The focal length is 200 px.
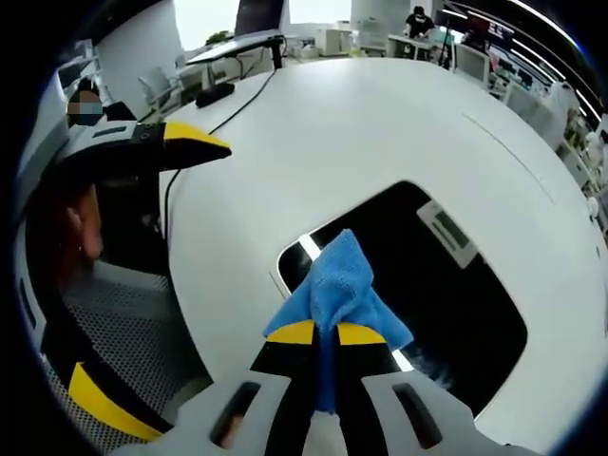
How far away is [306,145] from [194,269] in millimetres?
185

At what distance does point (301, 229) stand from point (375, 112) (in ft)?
0.79

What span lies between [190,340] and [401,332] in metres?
0.16

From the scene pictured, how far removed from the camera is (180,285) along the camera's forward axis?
14.9 centimetres

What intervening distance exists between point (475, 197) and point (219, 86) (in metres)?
0.54

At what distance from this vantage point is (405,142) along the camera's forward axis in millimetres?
231

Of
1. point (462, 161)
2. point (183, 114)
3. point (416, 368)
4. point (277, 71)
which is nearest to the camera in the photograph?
point (416, 368)

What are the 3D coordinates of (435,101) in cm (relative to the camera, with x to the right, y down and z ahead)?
(27.1, -29.4, 32.3)

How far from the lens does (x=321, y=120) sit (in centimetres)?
26.0

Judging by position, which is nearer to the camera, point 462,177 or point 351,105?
point 462,177

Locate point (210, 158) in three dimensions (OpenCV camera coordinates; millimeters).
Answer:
(-70, -48, 114)

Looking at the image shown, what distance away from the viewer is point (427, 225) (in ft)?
0.54

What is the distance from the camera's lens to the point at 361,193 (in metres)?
0.19

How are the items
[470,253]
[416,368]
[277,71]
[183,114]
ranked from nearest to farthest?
[416,368] < [470,253] < [183,114] < [277,71]

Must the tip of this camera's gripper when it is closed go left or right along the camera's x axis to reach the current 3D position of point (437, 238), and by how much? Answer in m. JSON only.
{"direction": "right", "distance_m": 0.098}

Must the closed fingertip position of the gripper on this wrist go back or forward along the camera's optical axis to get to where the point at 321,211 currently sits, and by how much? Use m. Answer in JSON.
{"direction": "forward", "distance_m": 0.052}

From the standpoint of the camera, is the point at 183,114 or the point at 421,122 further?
the point at 183,114

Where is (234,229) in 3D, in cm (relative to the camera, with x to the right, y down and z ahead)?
(-7.5, -0.1, 17.5)

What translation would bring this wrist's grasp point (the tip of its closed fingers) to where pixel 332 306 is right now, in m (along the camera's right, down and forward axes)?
(-0.001, -0.012, -0.019)

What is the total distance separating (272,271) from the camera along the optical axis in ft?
0.49

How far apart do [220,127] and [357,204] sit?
262 mm

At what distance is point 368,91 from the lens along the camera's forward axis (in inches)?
12.68

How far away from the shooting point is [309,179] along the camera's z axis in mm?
200

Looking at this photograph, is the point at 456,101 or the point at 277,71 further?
the point at 277,71

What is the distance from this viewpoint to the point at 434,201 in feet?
0.58

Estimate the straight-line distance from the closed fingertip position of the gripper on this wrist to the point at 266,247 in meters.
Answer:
0.08

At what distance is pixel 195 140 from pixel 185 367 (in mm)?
174
